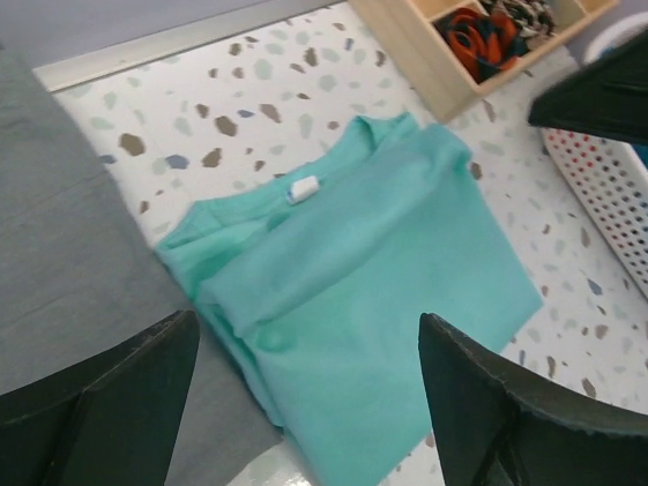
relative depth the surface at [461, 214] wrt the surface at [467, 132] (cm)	-6.5
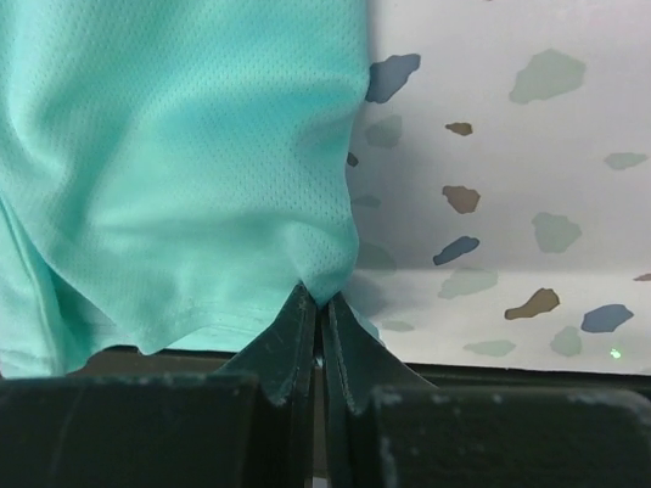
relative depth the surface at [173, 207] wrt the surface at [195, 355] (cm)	-7.9
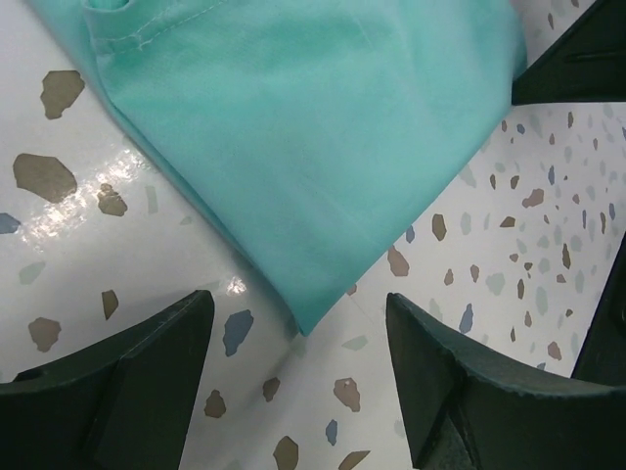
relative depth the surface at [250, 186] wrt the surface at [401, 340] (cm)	2.6
